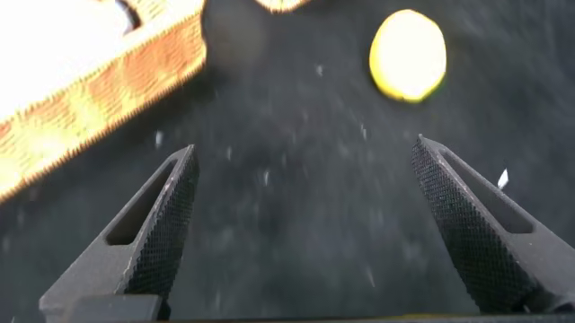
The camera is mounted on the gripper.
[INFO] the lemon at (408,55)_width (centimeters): 7.2
